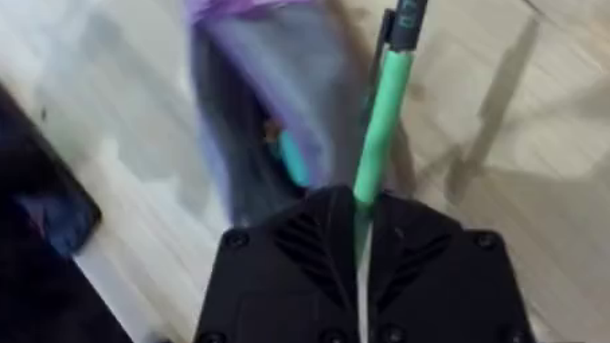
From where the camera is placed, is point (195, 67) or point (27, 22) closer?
point (195, 67)

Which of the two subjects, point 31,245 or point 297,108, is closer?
point 297,108

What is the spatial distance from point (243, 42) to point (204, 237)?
8.32 inches

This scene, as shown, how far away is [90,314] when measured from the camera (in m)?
0.55

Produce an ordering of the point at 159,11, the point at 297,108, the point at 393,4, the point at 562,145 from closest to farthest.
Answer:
the point at 297,108 < the point at 562,145 < the point at 393,4 < the point at 159,11

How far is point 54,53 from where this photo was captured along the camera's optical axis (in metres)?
0.49

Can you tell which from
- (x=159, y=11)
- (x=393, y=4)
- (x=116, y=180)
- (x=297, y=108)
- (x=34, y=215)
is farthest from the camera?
(x=34, y=215)

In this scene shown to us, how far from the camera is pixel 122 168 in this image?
0.47 meters

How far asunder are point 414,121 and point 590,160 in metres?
0.11

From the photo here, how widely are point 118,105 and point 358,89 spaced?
0.860ft

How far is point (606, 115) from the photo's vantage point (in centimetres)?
26.6

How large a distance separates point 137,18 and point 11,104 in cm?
19.2

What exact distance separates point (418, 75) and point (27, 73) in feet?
1.31

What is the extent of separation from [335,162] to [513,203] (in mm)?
128

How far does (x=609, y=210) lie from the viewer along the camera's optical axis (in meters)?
0.27

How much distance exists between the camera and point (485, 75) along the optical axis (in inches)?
11.68

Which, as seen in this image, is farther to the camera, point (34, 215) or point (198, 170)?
point (34, 215)

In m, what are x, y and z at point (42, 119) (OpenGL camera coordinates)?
(-0.257, 0.052, -0.515)

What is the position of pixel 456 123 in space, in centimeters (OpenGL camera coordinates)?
(9.8, 3.1, -31.0)

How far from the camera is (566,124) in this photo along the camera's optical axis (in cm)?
27.7

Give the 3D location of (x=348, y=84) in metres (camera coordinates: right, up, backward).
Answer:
(0.025, 0.050, -0.280)

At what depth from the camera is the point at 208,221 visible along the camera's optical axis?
16.77 inches

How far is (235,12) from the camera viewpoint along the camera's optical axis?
27.6 cm
